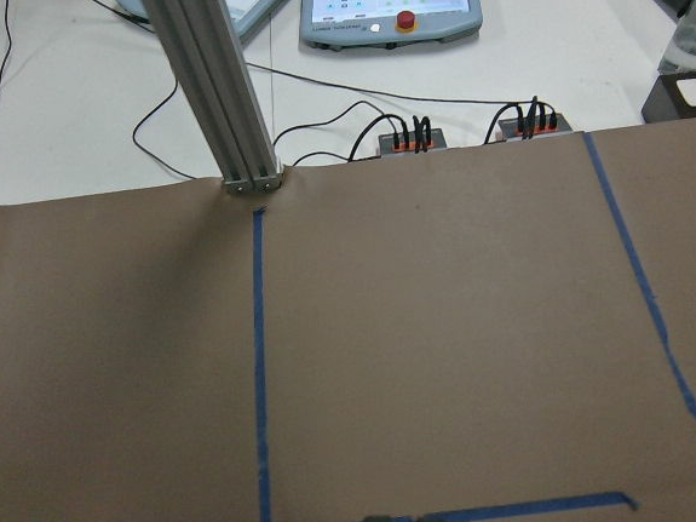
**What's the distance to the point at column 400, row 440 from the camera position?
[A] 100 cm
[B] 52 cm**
[B]

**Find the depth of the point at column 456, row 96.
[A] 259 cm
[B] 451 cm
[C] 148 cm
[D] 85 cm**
[D]

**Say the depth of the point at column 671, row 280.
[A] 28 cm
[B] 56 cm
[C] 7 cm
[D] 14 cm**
[B]

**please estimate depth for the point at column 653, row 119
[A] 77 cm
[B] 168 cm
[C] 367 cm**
[A]

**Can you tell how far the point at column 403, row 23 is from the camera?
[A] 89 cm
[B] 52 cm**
[A]

